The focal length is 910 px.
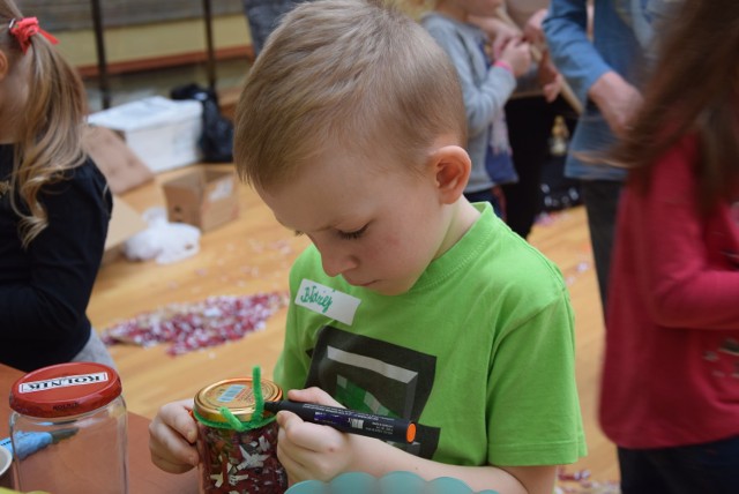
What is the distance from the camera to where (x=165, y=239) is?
405 cm

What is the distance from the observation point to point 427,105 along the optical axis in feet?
3.10

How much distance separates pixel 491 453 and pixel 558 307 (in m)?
0.18

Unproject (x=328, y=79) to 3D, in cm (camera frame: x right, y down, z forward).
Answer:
(-4, -17, 90)

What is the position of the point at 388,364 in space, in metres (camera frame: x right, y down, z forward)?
(0.02, 0.14, 1.05)

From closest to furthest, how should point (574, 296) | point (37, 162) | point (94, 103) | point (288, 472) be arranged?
point (288, 472), point (37, 162), point (574, 296), point (94, 103)

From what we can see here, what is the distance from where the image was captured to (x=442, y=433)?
1003 millimetres

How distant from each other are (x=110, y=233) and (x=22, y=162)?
2.33 m

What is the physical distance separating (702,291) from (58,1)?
4.96m

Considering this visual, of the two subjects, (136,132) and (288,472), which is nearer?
(288,472)

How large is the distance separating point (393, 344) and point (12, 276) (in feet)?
2.89

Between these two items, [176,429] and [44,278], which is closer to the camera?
[176,429]

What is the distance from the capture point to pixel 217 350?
319 cm

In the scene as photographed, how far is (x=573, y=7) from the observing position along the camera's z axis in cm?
207

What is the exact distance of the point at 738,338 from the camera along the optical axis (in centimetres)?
120

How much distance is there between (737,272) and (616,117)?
72 centimetres

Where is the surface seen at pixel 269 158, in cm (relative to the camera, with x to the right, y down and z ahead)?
(-10, -9, 91)

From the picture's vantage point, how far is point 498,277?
1.00m

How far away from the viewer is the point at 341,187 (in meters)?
0.91

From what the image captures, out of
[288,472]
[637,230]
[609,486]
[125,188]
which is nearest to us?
[288,472]

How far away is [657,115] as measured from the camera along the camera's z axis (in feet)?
3.93

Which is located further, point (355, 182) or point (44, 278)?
point (44, 278)

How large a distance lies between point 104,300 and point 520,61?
1.97m
